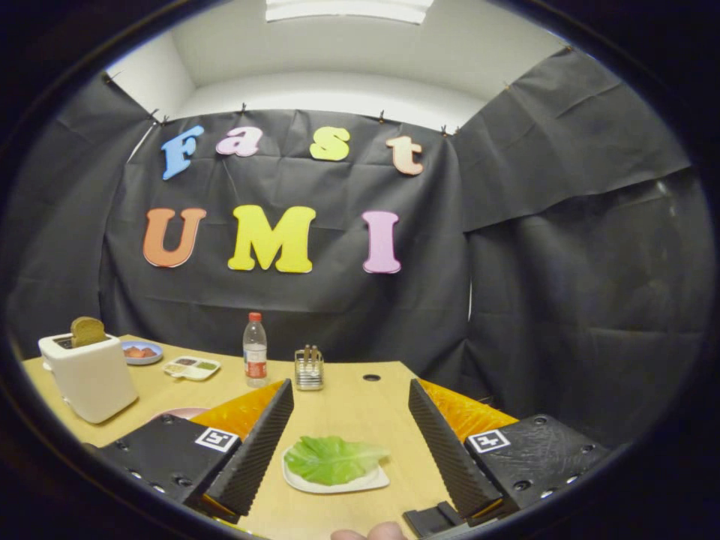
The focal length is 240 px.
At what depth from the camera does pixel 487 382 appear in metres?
0.838

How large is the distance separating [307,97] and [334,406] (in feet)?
5.545

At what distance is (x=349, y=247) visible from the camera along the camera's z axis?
1043mm

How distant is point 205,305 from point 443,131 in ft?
5.469

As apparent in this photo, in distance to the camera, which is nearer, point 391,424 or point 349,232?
point 391,424

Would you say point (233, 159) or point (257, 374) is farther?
point (233, 159)

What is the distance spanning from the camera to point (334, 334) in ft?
3.236

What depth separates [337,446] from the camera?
0.263 m

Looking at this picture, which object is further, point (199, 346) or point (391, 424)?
point (199, 346)

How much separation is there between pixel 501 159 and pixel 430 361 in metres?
1.116

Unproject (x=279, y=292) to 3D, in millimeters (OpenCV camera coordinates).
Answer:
(-330, 103, 950)

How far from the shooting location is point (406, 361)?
1034 millimetres

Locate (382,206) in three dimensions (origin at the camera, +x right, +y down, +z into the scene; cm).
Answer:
(10.3, -34.0, 109.2)

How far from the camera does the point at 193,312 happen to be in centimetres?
82.6

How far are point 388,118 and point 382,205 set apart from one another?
2.243 ft

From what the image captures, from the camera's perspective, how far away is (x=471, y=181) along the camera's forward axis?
1.051 meters

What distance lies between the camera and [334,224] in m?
1.045
